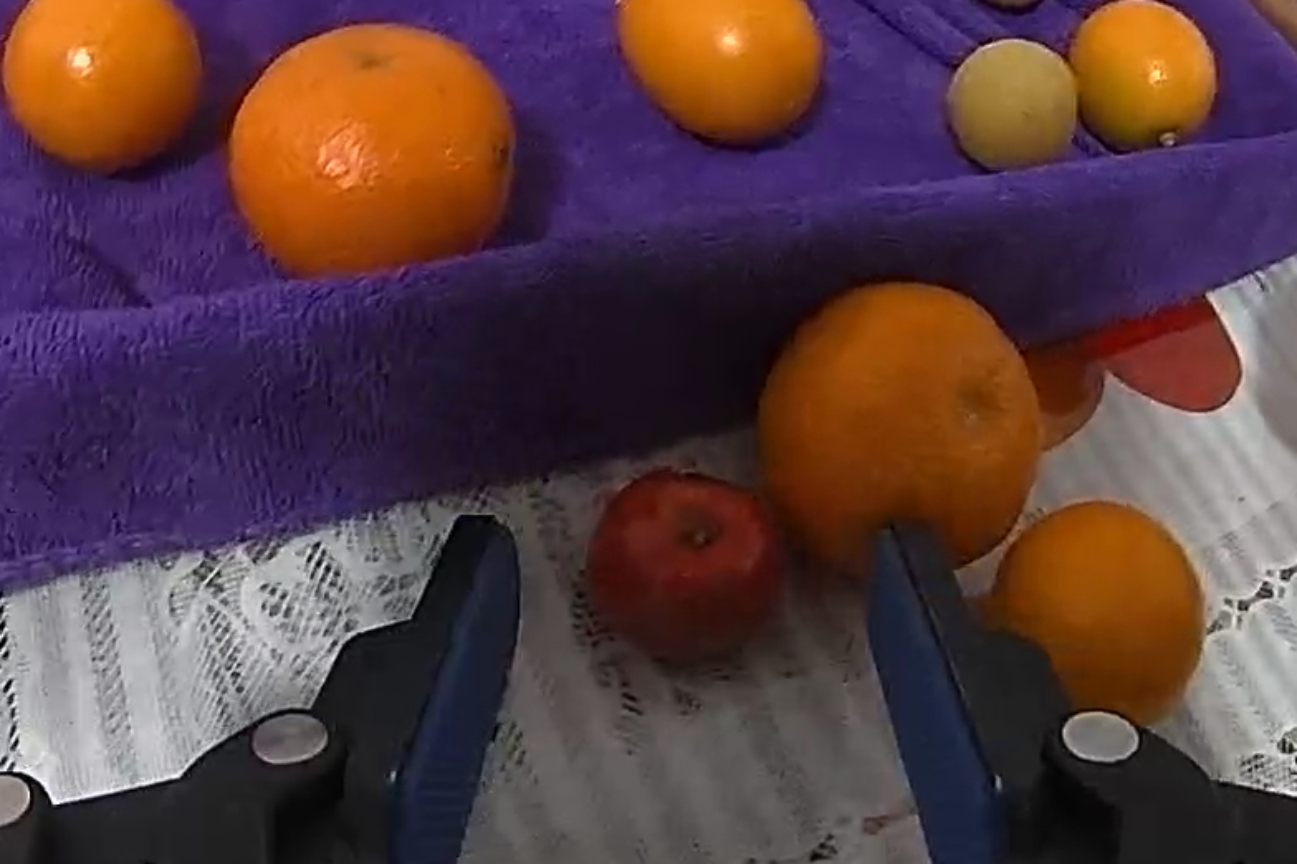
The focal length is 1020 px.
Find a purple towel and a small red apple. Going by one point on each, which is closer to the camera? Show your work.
Purple towel: pixel (48, 412), depth ≈ 9.3 cm
Small red apple: pixel (685, 570), depth ≈ 11.7 cm
Compare the depths: 9.3 < 11.7
Closer to the camera: purple towel
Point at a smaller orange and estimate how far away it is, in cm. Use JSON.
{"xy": [1099, 603], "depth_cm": 11.5}
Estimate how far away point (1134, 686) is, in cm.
11.3
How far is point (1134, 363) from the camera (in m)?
0.183
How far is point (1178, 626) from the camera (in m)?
0.116
